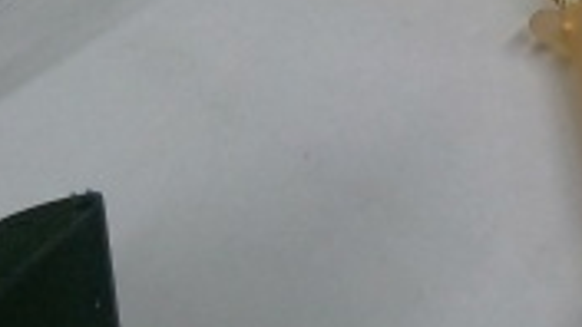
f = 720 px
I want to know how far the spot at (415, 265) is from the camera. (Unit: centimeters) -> Seen from the camera, the spot at (415, 265) lies at a depth of 14.2 cm.
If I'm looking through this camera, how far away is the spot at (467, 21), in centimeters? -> The depth of the spot at (467, 21) is 18.6 cm.
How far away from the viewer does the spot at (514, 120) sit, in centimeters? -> The spot at (514, 120) sits 16.5 cm from the camera.
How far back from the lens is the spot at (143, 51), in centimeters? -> The range from the camera to the spot at (143, 51) is 17.9 cm.
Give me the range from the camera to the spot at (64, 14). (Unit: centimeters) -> The spot at (64, 14) appears at a camera distance of 18.7 cm.
